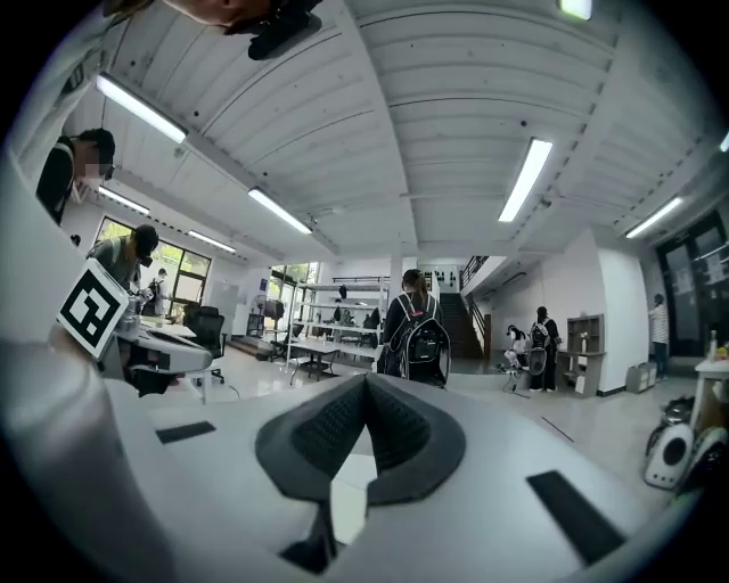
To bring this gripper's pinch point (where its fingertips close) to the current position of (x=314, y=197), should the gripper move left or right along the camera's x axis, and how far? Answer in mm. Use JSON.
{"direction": "left", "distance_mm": 808}

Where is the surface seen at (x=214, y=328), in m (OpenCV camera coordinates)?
(-2.471, 0.636, 2.223)

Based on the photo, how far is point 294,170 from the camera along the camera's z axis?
192.6 centimetres

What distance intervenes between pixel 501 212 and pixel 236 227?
16.355ft

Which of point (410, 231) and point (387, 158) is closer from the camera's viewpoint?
point (387, 158)

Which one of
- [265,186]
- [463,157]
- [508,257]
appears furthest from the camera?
[508,257]

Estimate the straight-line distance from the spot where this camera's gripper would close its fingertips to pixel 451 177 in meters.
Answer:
2.57

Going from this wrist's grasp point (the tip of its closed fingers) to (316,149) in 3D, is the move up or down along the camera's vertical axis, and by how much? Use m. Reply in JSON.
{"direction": "up", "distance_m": 1.687}

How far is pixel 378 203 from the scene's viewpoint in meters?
2.51

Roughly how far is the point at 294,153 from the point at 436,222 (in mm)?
2524

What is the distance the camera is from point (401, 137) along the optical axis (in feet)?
4.75

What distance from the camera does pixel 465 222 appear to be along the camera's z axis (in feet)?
9.01

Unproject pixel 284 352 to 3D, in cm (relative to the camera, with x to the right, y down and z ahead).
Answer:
(-196.6, 150.8, 374.3)

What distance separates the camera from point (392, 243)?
3802 millimetres

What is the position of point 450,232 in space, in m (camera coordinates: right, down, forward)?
(1.681, -1.134, 3.134)

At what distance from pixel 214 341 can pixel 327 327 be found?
6.817 ft

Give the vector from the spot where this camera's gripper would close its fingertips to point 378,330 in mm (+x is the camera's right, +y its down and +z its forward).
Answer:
(232, 694, 2934)

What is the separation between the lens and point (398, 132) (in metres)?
1.40

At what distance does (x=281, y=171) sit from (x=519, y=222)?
4.00 metres

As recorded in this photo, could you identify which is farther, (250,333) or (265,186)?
(250,333)

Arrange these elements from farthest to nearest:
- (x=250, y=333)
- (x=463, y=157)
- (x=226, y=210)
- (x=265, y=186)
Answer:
(x=250, y=333) → (x=226, y=210) → (x=265, y=186) → (x=463, y=157)

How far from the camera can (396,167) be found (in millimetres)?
1667

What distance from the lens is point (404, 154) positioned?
166.0cm

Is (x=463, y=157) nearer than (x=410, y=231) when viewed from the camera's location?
Yes

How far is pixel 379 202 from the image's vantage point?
97.93 inches

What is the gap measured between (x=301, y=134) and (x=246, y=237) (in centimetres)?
324.3

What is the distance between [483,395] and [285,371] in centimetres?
373.7
